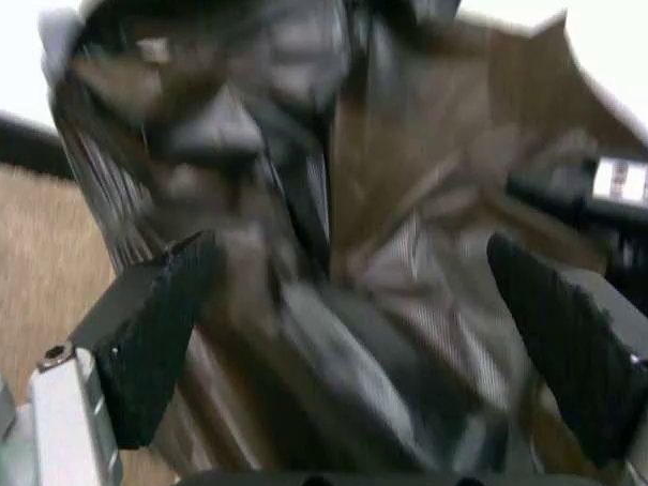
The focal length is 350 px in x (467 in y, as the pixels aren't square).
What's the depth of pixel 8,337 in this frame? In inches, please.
Around 12.1 in.

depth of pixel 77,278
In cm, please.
Around 37.0 cm.

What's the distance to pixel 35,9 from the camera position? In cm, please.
Around 33.0 cm.

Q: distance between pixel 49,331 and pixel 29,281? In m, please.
Around 0.049 m.

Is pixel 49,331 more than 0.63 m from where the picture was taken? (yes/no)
No.

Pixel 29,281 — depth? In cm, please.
Around 34.2 cm.

